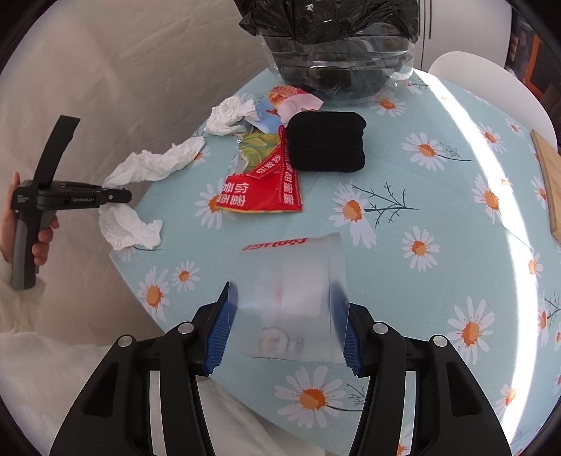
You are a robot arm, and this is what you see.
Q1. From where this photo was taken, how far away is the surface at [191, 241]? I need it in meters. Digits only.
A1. 0.231

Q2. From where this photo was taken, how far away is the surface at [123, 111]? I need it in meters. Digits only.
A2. 0.330

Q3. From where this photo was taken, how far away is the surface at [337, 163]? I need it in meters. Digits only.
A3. 0.193

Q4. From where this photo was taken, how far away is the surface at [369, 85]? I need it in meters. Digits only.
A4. 0.211

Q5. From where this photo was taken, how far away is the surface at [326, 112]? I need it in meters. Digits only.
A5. 0.189

